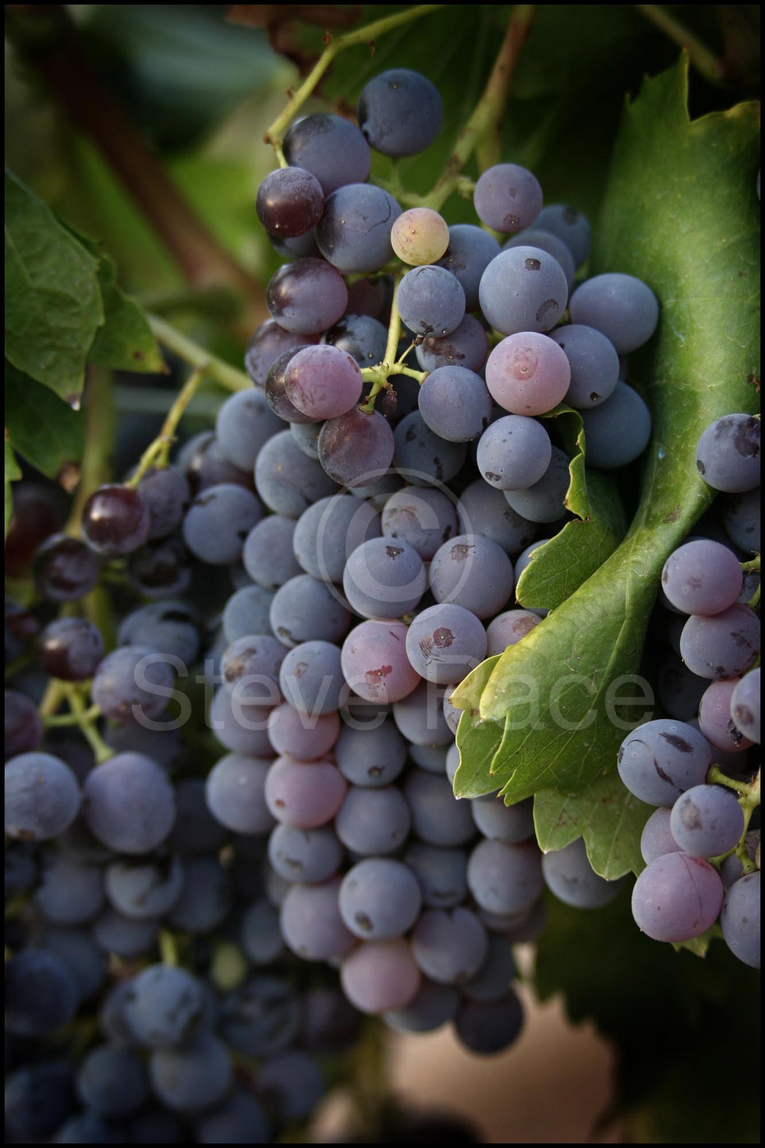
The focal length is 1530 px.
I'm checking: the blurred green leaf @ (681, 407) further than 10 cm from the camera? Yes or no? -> Yes
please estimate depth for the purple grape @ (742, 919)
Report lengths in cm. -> 22.2 cm
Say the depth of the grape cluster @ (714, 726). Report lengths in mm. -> 229 mm
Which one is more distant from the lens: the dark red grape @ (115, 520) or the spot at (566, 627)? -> The dark red grape @ (115, 520)
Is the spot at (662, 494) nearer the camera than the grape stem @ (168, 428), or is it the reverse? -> The spot at (662, 494)
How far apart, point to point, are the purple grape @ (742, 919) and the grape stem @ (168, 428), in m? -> 0.140 m
